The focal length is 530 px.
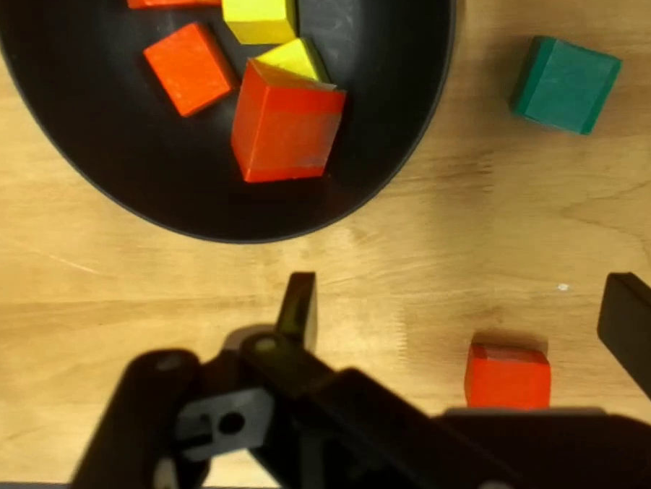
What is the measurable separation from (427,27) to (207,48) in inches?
3.94

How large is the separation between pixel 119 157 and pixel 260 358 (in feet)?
0.543

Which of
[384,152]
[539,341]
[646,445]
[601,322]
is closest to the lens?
[646,445]

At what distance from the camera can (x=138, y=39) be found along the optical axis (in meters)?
0.253

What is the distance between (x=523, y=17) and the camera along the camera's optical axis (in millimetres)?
228

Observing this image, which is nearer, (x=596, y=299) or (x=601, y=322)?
(x=601, y=322)

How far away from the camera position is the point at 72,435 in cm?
38.0

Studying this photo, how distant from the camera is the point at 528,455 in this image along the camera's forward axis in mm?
82

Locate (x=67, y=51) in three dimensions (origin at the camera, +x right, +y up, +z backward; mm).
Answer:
(-106, 80, -230)

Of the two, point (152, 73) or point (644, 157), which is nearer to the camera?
point (644, 157)

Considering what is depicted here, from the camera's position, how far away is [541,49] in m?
0.211

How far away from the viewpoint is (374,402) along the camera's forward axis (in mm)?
88

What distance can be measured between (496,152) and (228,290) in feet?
0.546

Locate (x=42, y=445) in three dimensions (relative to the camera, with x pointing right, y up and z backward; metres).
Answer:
(-0.198, -0.141, -0.389)

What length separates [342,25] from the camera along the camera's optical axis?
0.242 meters

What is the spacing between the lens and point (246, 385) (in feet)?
0.365

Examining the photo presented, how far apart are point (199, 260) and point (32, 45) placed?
132mm

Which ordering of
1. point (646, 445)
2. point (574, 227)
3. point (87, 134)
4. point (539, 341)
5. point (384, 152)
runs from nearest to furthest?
1. point (646, 445)
2. point (384, 152)
3. point (87, 134)
4. point (574, 227)
5. point (539, 341)

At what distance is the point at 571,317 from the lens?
27.7 cm

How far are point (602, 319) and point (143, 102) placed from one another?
220mm

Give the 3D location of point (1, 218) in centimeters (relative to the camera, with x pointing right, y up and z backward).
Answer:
(-18.6, 1.5, -32.3)

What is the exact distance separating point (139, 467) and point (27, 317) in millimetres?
309

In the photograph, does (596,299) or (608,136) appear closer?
(608,136)
